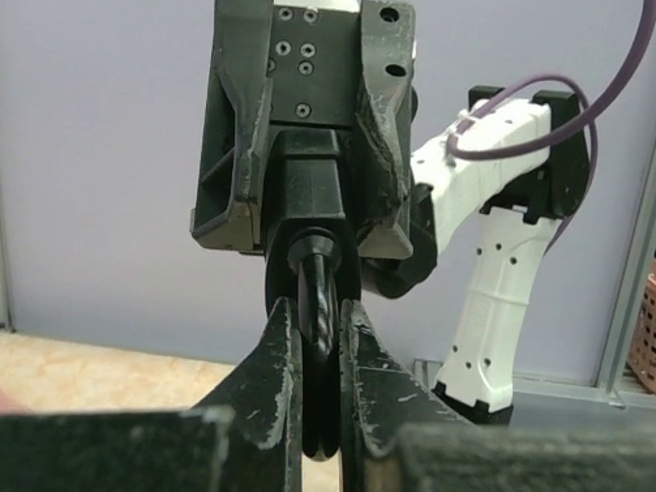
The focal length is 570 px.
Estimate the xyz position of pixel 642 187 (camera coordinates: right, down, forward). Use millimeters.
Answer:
(439, -82, 785)

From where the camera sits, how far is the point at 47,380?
0.805 meters

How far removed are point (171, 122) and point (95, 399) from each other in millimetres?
416

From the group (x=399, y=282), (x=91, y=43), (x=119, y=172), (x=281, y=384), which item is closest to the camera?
(x=281, y=384)

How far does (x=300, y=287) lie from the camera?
13.0cm

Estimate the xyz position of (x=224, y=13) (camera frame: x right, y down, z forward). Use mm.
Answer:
(-38, -86, 207)

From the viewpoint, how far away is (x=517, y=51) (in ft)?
2.457

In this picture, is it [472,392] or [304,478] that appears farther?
[472,392]

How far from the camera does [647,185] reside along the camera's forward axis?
77.9 cm

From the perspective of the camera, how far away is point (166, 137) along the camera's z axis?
2.826 ft

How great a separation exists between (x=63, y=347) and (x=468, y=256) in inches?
25.84

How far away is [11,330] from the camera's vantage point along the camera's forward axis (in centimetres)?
100.2

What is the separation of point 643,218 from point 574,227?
92 mm

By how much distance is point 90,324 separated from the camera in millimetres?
985

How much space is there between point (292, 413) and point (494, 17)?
2.530ft

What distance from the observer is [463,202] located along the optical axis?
411mm

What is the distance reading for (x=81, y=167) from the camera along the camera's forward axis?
89.5 cm

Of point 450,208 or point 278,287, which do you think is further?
point 450,208

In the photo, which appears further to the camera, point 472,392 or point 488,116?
point 472,392

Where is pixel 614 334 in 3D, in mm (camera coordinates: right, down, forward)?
(434, 134, 852)

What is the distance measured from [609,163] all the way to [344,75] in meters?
0.682

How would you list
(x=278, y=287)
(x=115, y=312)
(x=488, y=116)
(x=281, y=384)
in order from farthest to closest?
1. (x=115, y=312)
2. (x=488, y=116)
3. (x=278, y=287)
4. (x=281, y=384)

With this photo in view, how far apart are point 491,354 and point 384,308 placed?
377 millimetres
